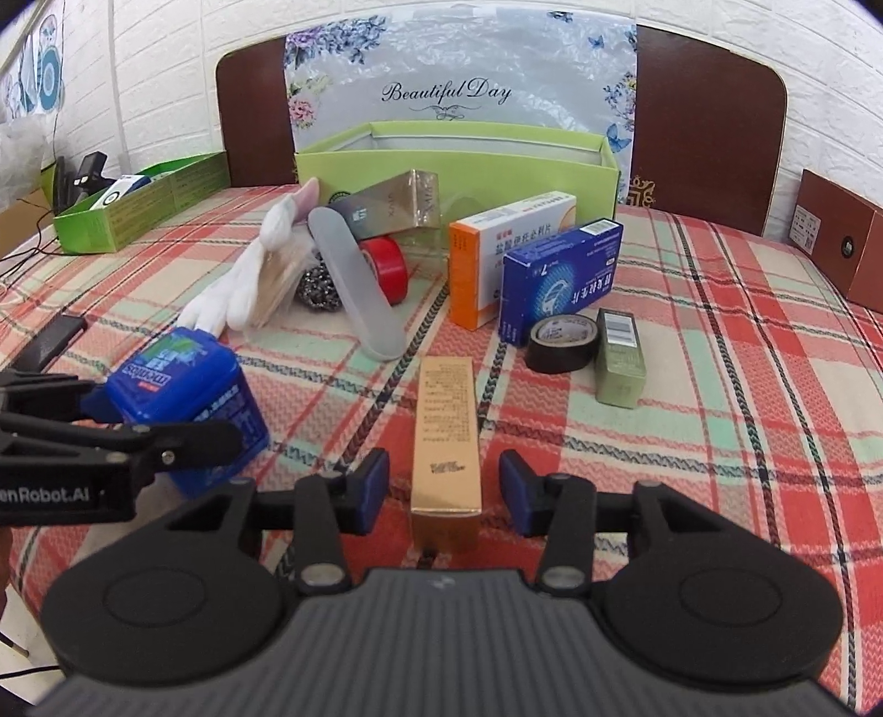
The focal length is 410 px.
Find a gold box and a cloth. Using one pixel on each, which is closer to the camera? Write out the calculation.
Gold box: at (446, 442), depth ≈ 15.0 cm
Cloth: at (718, 431), depth ≈ 18.3 cm
Depths: 15.0 < 18.3
Answer: gold box
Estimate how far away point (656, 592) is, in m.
0.05
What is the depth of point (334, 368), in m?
0.23
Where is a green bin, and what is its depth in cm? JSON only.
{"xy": [458, 166], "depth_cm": 29.1}
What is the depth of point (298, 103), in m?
0.50
